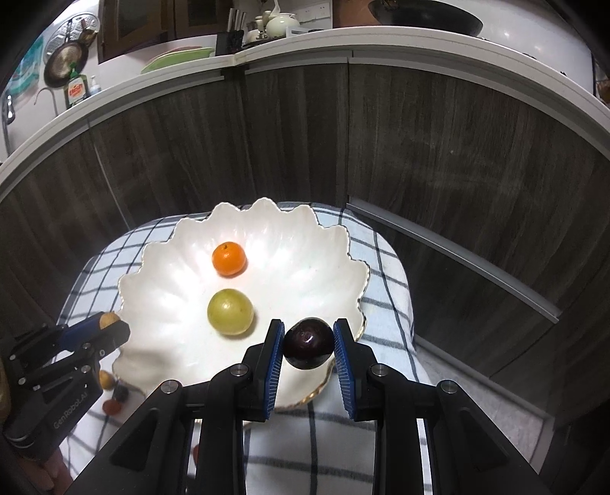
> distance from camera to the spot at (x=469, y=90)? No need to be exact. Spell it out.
Nine inches
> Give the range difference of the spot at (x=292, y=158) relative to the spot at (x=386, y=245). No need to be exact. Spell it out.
Nine inches
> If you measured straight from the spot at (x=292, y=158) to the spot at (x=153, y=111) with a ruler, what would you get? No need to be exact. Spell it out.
Sixteen inches
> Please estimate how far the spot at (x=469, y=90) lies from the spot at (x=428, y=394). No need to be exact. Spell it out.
Sixteen inches
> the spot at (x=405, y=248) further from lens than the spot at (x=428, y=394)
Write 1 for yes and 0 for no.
1
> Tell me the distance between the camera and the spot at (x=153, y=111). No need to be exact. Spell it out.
Sixteen inches
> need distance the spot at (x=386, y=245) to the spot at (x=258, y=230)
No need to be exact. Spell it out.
Seven inches
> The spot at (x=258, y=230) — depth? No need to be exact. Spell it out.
Twelve inches
